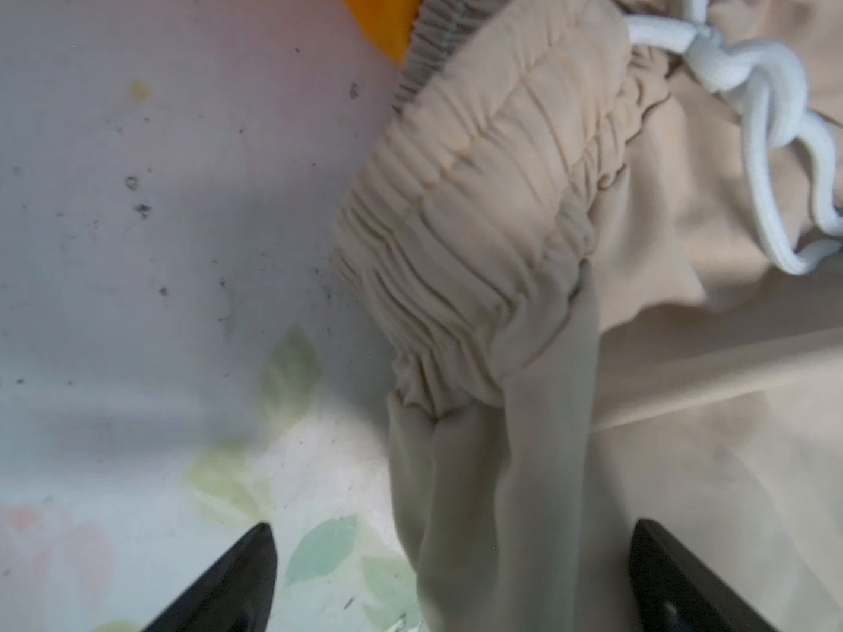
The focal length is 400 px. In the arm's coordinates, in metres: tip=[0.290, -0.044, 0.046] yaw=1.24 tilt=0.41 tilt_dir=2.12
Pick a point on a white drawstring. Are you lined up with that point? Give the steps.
White drawstring: pixel (761, 104)
Going straight down, the gripper lands at: (418, 454)
Gap right in the picture ~ 0.087 m
Gap up in the picture ~ 0.097 m
Picture right, in the arm's axes = (cos(yaw), sin(yaw)) = (cos(1.24), sin(1.24)) = (0.325, 0.946)
Picture up, in the arm's axes = (-sin(yaw), cos(yaw)) = (-0.946, 0.325)
Move = gap right * picture right + gap up * picture up = 0.087 * (0.325, 0.946) + 0.097 * (-0.946, 0.325) = (-0.063, 0.114) m
Goal = tip + move = (0.290, -0.044) + (-0.063, 0.114) = (0.227, 0.070) m
Length of the move = sqrt((-0.063)**2 + 0.114**2) = 0.130 m
Lined up (within 0.02 m)? 0.130 >= 0.02, so no
